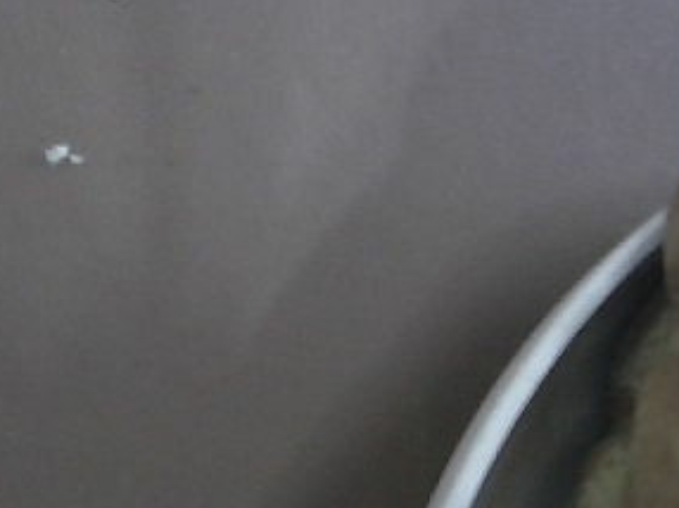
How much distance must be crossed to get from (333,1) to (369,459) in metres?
0.08

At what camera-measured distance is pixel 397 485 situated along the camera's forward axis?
0.625ft

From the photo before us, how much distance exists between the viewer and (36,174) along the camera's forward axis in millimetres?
166

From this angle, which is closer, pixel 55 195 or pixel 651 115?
pixel 55 195

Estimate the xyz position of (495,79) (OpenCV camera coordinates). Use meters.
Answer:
(0.027, -0.030, 0.191)

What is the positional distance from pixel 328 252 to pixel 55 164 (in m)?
0.05

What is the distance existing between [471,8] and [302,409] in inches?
2.89

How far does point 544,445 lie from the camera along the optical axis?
169mm

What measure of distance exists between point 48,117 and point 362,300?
5.9cm

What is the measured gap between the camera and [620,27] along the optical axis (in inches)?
7.82

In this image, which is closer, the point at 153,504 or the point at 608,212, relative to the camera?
the point at 153,504

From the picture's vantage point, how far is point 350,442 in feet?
0.61

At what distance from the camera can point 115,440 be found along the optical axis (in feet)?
0.57

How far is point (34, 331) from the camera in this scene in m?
0.17

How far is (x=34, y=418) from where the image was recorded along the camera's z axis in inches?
6.64

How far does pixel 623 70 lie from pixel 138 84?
8.7 cm

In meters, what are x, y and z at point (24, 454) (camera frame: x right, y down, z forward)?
(-0.048, 0.031, 0.169)

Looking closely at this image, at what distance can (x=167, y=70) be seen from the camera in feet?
0.56

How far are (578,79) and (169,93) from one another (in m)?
0.07

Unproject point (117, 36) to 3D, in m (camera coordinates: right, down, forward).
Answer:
(-0.034, -0.034, 0.168)
